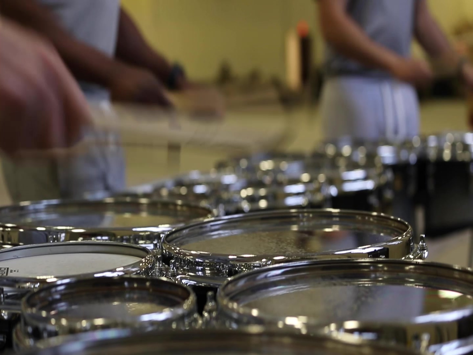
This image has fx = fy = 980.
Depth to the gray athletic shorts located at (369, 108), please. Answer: 11.0ft
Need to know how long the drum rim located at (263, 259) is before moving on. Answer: 1.0ft
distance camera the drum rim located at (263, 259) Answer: 3.9ft
